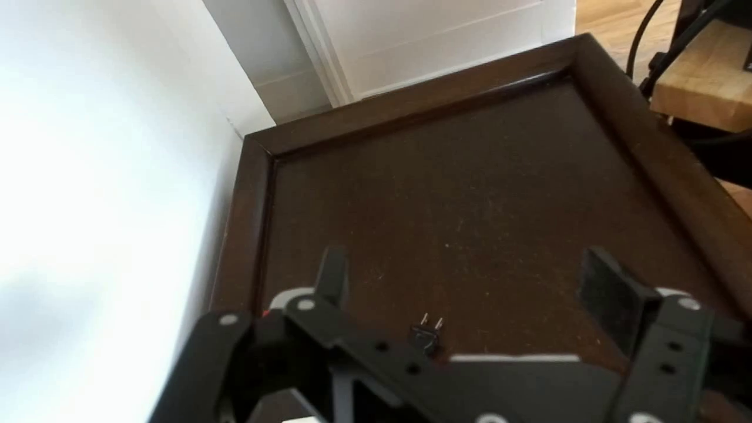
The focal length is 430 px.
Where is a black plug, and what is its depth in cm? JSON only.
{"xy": [424, 333], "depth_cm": 33.6}
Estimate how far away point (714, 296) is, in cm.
30.3
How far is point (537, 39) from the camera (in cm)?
145.4
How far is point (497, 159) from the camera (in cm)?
44.4
